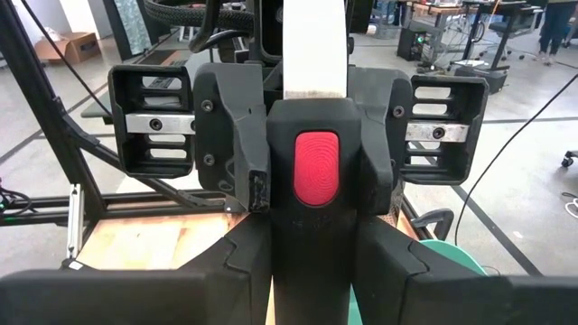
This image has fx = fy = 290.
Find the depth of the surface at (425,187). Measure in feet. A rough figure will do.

7

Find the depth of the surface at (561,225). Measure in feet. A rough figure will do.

6

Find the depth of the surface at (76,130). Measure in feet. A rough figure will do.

2

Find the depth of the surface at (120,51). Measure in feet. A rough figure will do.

15

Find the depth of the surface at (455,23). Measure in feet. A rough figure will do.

16

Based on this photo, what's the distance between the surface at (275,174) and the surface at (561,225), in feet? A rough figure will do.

8

